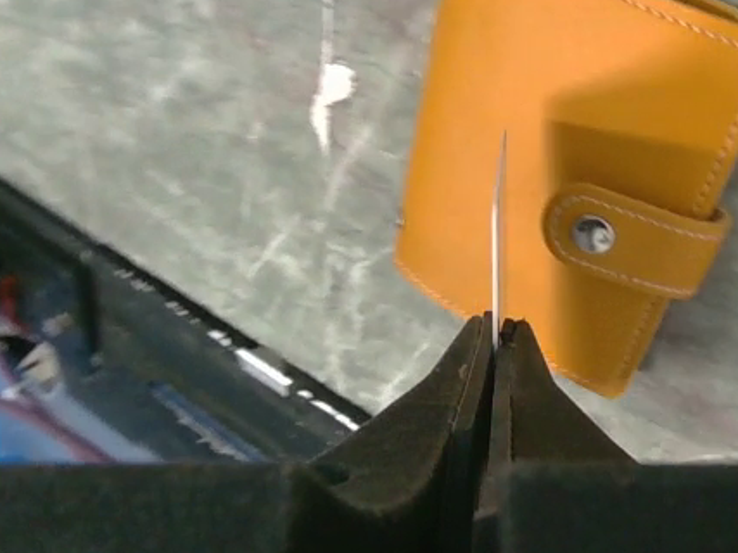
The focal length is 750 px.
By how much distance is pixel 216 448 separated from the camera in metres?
0.390

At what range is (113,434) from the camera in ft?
1.548

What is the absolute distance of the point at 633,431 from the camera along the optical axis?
210 mm

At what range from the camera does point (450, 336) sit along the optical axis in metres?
0.246

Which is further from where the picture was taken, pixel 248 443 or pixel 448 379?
pixel 248 443

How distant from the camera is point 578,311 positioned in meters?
0.180

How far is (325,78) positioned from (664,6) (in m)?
0.118

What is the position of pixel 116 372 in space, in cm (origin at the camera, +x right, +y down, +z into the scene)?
(-12.8, 4.9, 43.1)

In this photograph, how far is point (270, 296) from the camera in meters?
0.307

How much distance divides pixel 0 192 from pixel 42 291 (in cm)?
5.4

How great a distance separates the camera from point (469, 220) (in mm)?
193

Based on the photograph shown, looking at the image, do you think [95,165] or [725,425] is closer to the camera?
[725,425]

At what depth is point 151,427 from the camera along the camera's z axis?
1.415 feet

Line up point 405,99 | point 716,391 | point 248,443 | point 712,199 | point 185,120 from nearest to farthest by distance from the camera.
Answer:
point 712,199 < point 716,391 < point 405,99 < point 185,120 < point 248,443

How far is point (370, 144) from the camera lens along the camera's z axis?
0.232m

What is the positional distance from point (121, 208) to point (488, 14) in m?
0.232

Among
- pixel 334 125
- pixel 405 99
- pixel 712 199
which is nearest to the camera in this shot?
pixel 712 199

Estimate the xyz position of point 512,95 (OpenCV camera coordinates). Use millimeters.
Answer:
(33, -42, 169)

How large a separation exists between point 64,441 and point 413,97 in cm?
39.2

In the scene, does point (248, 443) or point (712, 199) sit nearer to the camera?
point (712, 199)

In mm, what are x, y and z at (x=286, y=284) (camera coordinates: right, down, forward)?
(-29, 3, 295)

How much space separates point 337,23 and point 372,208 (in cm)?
5.8

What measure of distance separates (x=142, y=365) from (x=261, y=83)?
203 millimetres
